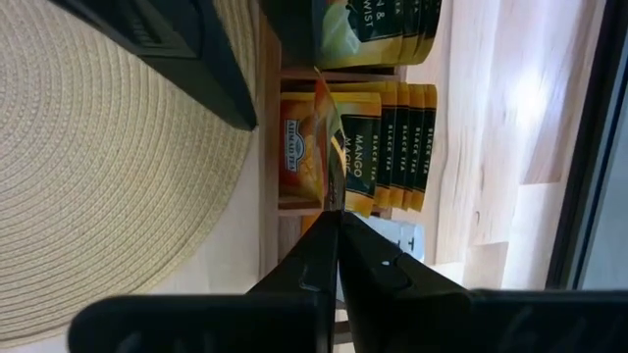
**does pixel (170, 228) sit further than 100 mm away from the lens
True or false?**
true

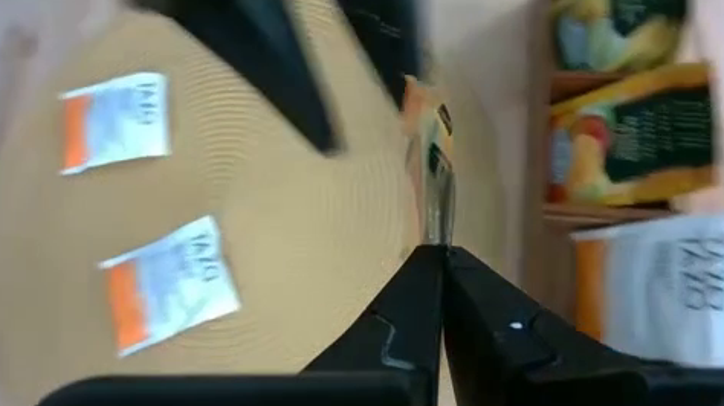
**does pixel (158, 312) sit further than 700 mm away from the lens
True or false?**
false

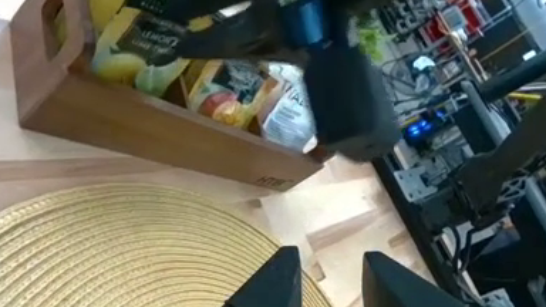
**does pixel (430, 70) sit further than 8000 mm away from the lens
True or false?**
false

